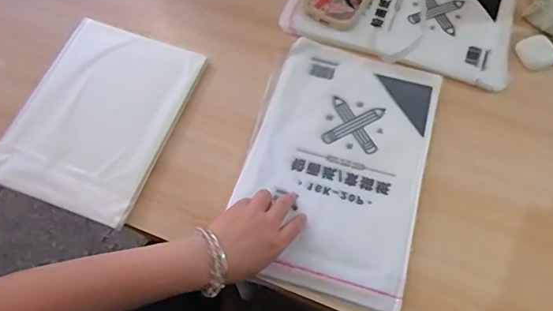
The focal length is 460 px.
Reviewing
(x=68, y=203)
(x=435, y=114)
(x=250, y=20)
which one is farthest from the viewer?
(x=250, y=20)

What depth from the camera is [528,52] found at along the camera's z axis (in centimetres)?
63.7

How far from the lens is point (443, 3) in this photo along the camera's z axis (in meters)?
0.68

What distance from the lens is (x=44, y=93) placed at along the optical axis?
602 mm

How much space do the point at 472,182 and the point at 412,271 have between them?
141 mm

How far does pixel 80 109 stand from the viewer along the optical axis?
590 mm

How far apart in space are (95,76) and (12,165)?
0.15 m

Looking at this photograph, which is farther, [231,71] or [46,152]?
[231,71]

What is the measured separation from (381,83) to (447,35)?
5.16 inches

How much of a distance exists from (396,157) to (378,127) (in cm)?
4.8

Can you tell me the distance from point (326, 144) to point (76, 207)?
309 millimetres

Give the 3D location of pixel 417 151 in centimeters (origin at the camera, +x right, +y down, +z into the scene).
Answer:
(18.0, -0.6, 58.5)

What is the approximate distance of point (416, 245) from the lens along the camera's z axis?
54.0cm

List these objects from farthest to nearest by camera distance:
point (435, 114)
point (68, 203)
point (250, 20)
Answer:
point (250, 20) → point (435, 114) → point (68, 203)

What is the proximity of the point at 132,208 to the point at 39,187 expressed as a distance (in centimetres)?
11.1

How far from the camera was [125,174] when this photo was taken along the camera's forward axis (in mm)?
558

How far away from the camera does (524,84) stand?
2.072 ft

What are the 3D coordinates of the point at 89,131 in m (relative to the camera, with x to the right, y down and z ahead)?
(-0.233, -0.030, 0.577)

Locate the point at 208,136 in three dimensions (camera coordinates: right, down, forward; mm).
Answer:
(-88, -24, 596)

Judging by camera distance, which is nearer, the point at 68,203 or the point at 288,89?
the point at 68,203

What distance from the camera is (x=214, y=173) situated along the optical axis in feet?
1.88

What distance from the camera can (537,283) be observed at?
0.53 meters

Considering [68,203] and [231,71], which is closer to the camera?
[68,203]
